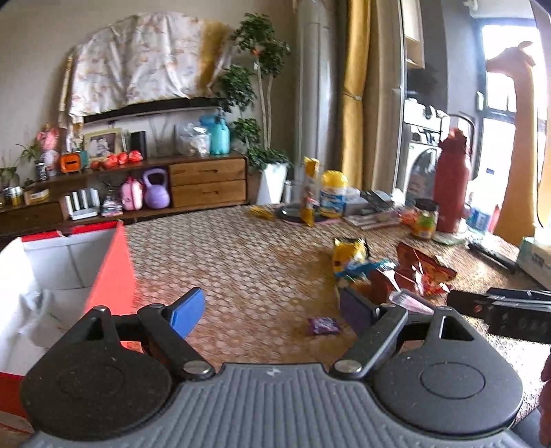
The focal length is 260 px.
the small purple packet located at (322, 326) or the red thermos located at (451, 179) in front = The small purple packet.
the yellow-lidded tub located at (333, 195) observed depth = 22.9 in.
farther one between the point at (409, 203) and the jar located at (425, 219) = The point at (409, 203).
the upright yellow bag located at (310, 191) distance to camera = 21.9 in.
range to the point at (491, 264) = 16.0 in.
